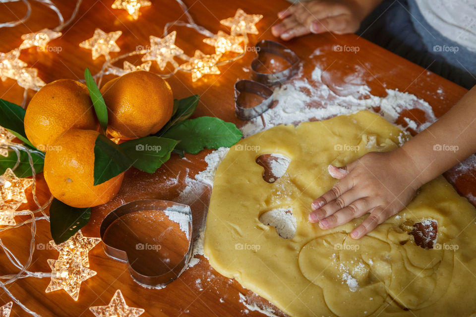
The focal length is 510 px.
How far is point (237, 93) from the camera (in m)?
0.536
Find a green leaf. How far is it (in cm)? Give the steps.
Position in the image: (204, 134)
Edges: (164, 136), (241, 133)
Span in pixels = sqrt((241 - 164)^2 + (136 - 133)^2) = 77 px
Physical span: about 7.5 cm
Depth = focal length * physical span / span in pixels = 510 * 7.5 / 77 = 49.7 cm
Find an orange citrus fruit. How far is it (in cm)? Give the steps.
Position in the image: (77, 171)
Edges: (60, 136), (94, 205)
Span in pixels = sqrt((94 - 60)^2 + (205 - 136)^2) = 77 px
Physical span: about 6.0 cm
Depth = focal length * physical span / span in pixels = 510 * 6.0 / 77 = 39.7 cm
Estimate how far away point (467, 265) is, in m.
0.418
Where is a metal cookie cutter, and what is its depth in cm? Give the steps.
Position in the image: (123, 254)
Edges: (131, 202), (168, 283)
Span in pixels = sqrt((168 - 131)^2 + (283 - 202)^2) = 89 px
Physical span: about 7.7 cm
Depth = focal length * physical span / span in pixels = 510 * 7.7 / 89 = 44.1 cm
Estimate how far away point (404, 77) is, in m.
0.549
